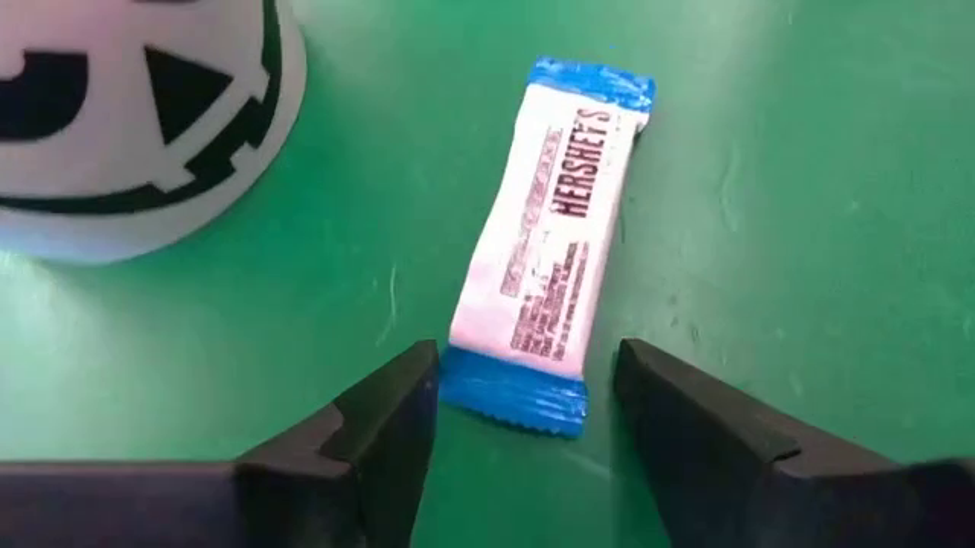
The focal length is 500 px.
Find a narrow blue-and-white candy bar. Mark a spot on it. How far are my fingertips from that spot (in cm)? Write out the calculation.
Where the fingertips would meet: pixel (536, 364), depth ≈ 11.0 cm
Narrow blue-and-white candy bar: pixel (549, 244), depth ≈ 10.9 cm
Ahead = object depth - fingertip depth = 10.9 - 11.0 = -0.1 cm
Right of the fingertips ≈ 0.3 cm
Down from the fingertips ≈ -2.7 cm
Distance = √(ahead² + right² + down²) = √((-0.1)² + 0.3² + (-2.7)²) = 2.7 cm
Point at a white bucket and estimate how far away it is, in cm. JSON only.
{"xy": [137, 137], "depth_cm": 10.3}
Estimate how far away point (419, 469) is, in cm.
8.7
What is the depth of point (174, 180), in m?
0.12
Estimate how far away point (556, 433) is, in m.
0.10
